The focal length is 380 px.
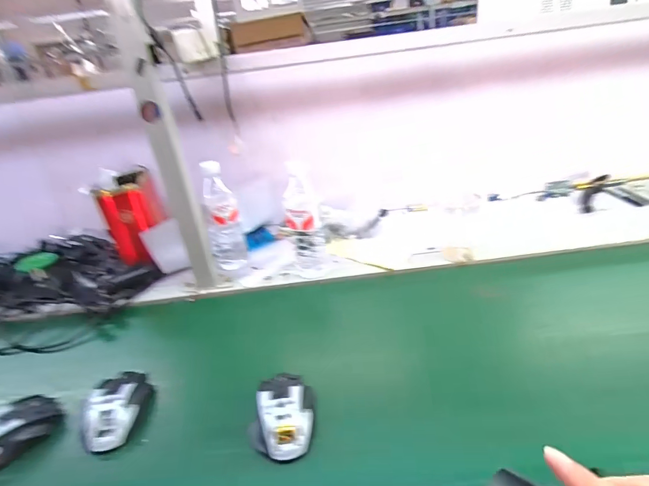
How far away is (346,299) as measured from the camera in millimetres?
891

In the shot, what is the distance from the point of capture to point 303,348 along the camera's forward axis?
0.86m

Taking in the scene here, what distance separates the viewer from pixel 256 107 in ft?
2.77

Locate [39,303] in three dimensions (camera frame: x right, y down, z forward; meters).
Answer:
(-0.566, 0.121, 0.766)

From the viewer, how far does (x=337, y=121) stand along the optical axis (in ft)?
3.09

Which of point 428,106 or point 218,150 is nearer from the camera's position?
point 218,150

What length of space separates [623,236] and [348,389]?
25.97 inches

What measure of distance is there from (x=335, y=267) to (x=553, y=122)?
70.6cm

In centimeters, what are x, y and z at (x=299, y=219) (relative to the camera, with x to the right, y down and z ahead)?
(-4.5, -4.3, 69.5)

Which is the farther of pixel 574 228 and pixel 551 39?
pixel 551 39

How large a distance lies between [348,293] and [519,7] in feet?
2.73

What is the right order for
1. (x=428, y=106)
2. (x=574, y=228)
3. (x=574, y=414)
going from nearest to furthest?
(x=574, y=414) → (x=574, y=228) → (x=428, y=106)

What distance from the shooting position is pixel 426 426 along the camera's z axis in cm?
82.2

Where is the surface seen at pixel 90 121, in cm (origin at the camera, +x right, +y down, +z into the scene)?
(-59.9, -31.2, 98.6)

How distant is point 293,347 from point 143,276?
1.159ft

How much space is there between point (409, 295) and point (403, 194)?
0.881 feet

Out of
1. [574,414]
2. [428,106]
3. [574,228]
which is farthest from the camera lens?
[428,106]

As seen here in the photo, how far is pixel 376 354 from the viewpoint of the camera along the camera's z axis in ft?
2.88

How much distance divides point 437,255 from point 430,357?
0.27 metres

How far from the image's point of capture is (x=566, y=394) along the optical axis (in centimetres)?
73.9

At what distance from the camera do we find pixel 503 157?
3.244 feet

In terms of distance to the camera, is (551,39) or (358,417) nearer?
(358,417)

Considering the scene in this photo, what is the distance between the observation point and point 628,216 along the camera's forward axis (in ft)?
2.71
